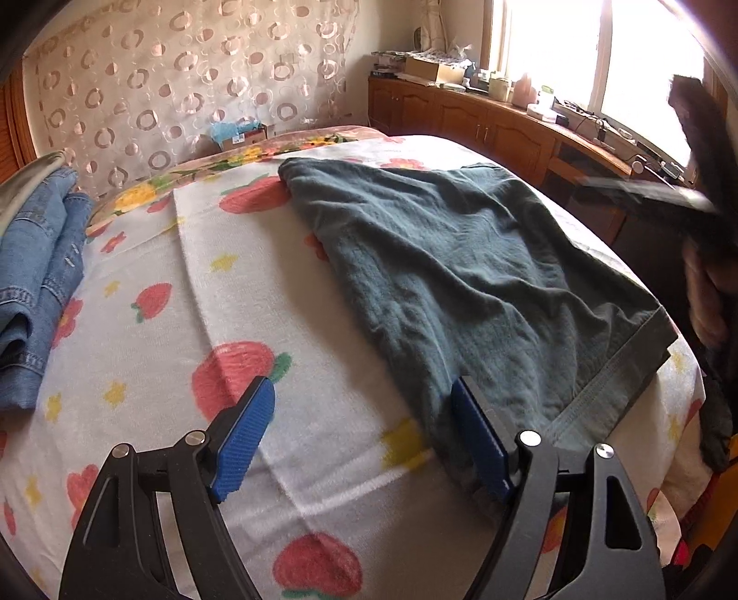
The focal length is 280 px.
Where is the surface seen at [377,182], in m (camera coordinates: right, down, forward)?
(0.015, -0.115, 0.236)

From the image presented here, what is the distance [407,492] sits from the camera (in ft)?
0.33

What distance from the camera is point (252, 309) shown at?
161mm

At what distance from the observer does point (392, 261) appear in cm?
16.6

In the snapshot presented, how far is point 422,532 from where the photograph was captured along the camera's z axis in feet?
0.29

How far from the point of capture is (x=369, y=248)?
0.17 m

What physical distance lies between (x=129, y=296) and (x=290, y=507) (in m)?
0.19

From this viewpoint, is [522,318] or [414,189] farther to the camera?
[414,189]

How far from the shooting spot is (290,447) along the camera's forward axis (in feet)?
0.37

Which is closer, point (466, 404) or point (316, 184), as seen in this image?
point (466, 404)

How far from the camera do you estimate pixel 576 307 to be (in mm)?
151

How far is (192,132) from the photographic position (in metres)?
1.43

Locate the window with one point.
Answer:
(600,60)

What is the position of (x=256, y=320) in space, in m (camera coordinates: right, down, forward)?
(-0.060, 0.005, 0.156)

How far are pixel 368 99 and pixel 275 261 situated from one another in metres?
2.35

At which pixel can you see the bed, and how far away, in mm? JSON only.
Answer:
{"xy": [139, 342], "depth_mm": 144}

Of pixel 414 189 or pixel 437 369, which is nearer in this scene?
pixel 437 369

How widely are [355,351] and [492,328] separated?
75 mm

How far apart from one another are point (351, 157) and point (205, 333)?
0.28m

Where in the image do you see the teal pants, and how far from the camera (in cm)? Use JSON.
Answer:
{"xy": [466, 273], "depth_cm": 16.8}
